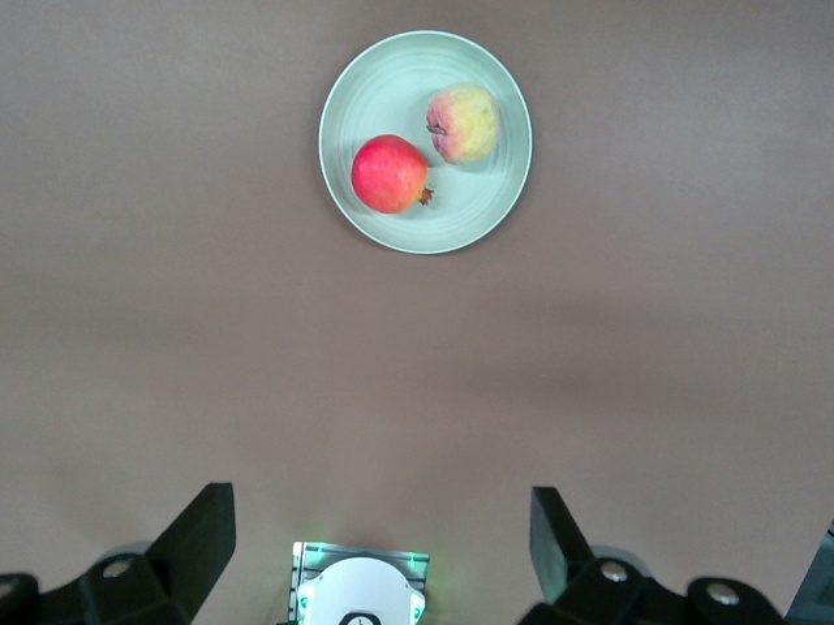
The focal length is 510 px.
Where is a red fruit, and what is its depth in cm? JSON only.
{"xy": [388, 172], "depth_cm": 49.2}
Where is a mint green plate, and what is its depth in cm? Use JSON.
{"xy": [381, 97], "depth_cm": 53.7}
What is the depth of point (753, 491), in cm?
68.8
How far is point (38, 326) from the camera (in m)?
0.602
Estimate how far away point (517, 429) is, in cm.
65.5
